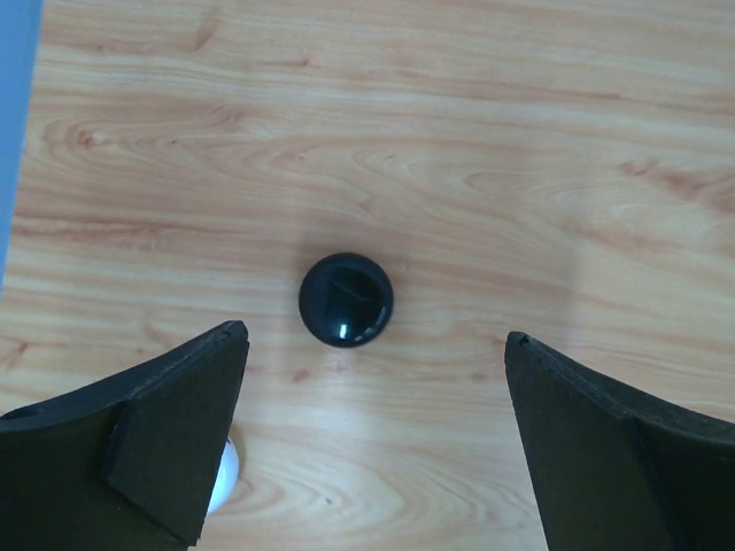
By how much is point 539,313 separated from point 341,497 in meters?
0.146

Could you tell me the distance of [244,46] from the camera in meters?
0.253

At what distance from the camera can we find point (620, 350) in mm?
238

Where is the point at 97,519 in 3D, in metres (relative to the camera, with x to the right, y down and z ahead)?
(-0.046, 0.040, 0.074)

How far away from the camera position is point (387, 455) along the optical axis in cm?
24.2

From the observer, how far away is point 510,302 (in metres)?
0.242

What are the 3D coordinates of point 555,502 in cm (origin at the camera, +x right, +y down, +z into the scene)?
(4.3, 5.3, 10.5)

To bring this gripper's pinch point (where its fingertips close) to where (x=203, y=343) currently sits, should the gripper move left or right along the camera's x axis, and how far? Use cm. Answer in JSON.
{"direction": "left", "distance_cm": 4.5}

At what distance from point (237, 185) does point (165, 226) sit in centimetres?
4.7

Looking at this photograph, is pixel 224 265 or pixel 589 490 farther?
pixel 224 265

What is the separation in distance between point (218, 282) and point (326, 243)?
0.211 feet

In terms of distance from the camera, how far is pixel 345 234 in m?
0.247

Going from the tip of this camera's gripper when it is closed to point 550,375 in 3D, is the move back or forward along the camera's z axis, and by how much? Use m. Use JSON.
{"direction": "back", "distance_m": 0.041}

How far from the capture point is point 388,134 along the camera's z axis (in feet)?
0.812

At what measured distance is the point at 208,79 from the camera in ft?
0.831

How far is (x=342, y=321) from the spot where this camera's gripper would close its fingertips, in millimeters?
77

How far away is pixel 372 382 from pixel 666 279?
167 mm

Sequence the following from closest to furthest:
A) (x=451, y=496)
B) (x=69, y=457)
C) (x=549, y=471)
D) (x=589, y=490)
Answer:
(x=69, y=457) < (x=589, y=490) < (x=549, y=471) < (x=451, y=496)

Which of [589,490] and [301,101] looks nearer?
[589,490]

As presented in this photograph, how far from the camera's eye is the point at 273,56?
25.2cm

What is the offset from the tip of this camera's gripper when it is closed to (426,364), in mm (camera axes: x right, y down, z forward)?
(29, 27, 94)

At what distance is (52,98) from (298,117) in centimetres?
14.5

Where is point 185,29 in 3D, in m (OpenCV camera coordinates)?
(-0.109, -0.144, 0.255)

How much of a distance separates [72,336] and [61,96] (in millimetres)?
139

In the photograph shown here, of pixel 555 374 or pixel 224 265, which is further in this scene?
pixel 224 265

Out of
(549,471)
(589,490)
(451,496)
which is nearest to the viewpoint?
(589,490)

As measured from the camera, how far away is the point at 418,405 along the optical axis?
242 mm
